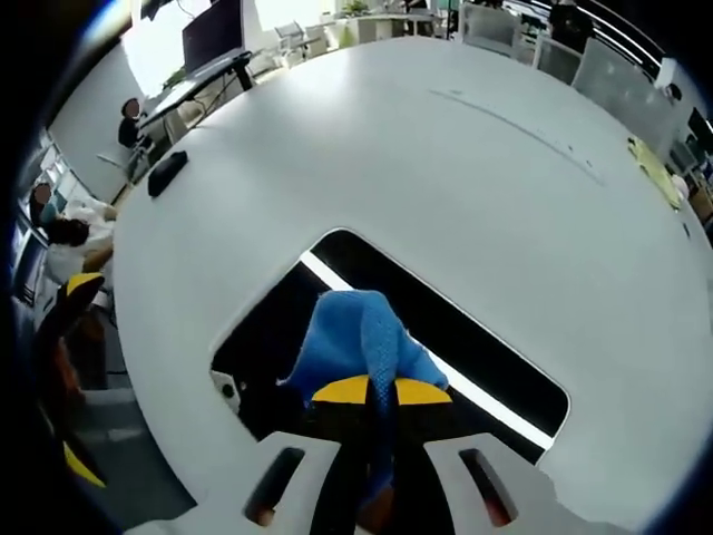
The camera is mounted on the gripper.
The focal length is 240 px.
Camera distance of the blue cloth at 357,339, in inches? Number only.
4.7
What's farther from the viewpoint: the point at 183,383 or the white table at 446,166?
white table at 446,166
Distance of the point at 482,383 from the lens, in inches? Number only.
4.7
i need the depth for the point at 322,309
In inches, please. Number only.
4.9
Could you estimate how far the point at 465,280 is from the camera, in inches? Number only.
6.1
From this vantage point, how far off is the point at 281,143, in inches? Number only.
9.9
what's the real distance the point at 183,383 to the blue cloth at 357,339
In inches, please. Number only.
6.7
